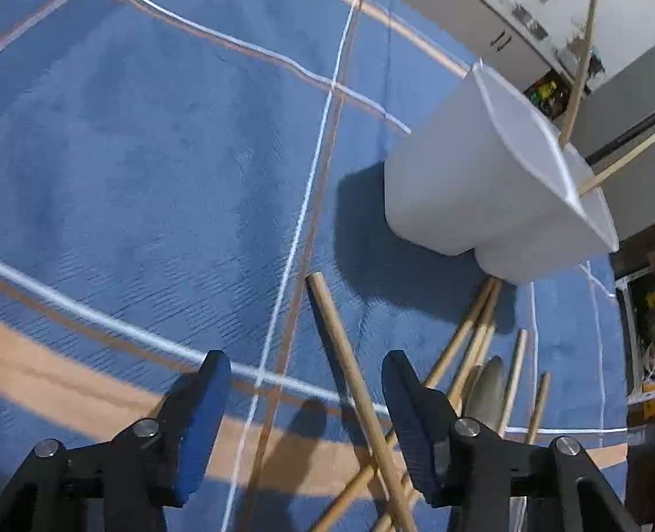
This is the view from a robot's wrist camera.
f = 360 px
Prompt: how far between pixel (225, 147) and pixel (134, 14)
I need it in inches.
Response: Approximately 5.4 in.

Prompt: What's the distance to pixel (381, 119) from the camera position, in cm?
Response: Somewhere near 24.9 cm.

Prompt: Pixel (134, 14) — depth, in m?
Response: That's 0.172 m.

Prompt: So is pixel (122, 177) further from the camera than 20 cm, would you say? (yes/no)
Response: No

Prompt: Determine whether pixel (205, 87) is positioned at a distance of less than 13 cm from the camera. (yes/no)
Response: No

